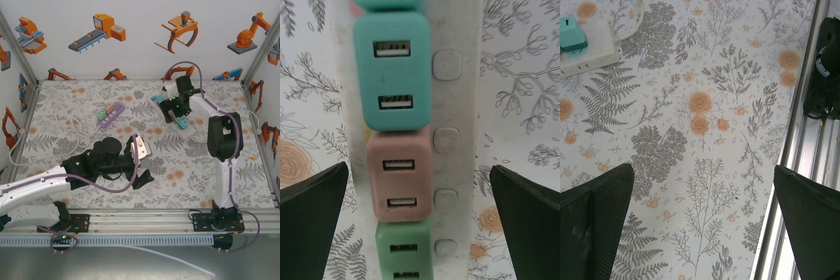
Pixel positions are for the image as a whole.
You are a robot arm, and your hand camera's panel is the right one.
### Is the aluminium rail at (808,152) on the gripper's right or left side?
Right, that's it.

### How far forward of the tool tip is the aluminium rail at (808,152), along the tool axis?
Something like 13.9 cm.

